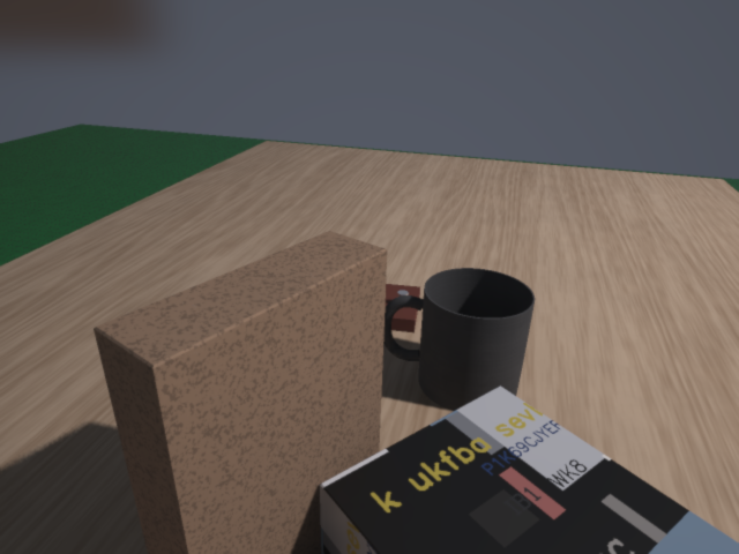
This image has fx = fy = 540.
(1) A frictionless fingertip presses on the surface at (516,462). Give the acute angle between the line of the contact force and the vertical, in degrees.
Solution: roughly 0 deg
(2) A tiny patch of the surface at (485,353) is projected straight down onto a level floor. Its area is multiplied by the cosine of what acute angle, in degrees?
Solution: roughly 90 deg
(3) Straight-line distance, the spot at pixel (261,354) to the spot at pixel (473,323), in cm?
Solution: roughly 21.0 centimetres
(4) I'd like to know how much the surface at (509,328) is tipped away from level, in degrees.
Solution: roughly 90 deg
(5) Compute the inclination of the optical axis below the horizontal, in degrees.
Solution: roughly 26 deg
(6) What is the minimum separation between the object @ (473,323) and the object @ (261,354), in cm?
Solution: roughly 10.7 centimetres
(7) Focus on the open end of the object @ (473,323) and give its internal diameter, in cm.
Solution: roughly 8.4 centimetres
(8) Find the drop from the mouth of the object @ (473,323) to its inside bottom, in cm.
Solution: roughly 8.5 centimetres
